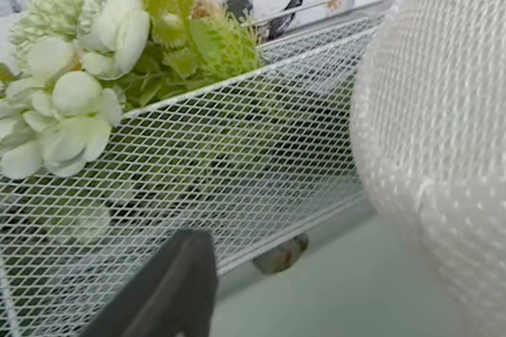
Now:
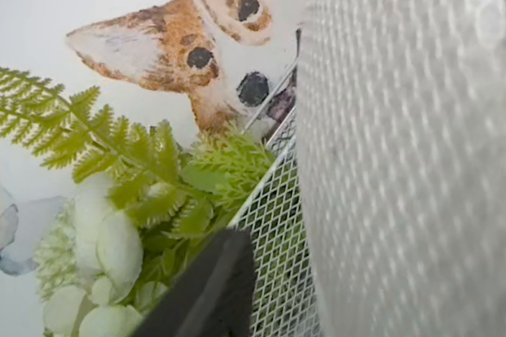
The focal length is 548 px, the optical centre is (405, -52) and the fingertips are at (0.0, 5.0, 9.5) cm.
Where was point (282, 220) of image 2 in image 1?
[236, 118]
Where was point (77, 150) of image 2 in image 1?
out of view
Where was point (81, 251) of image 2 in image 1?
[100, 21]
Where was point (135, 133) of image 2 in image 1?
out of view
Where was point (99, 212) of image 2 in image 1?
[132, 1]
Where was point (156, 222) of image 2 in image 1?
[159, 43]
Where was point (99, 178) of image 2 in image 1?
out of view
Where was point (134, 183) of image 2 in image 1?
[160, 0]
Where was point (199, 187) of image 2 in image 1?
[196, 43]
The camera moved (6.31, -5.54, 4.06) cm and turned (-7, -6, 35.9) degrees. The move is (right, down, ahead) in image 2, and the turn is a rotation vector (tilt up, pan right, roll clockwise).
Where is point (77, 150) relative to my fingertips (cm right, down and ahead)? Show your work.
Same point in image 1: out of view, so can't triangulate
Depth: about 28.7 cm
Right of the camera: about -17.2 cm
Down from the camera: about 10.0 cm
From the fingertips = (right, down, depth) - fingertips = (-17.2, 10.0, 28.7) - (0.0, 5.0, 9.5) = (-17.2, 5.0, 19.2) cm
Between the fingers? no
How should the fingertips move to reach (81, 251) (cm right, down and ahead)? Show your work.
Same point in image 1: (100, 21)
Lens distortion: small
With the camera's turn undone = (100, 21) rotated by (7, 6, -35.9) degrees = (247, 92)
Shift in x = 247 - 81 = 166 px
Pixels from centre = 247 - 405 = -158 px
Depth = (focal length * move right - pixels from centre * move ahead) / shift = (548 * 6.31 - (-158) * 4.06) / 166 = (3457.88 - (-641.48)) / 166 = 4099.36 / 166 = 24.7 cm
Right of the camera: about -14.6 cm
Down from the camera: about 12.9 cm
From the fingertips = (right, down, depth) - fingertips = (-14.6, 12.9, 24.7) - (0.0, 5.0, 9.5) = (-14.6, 7.9, 15.2) cm
Between the fingers? no
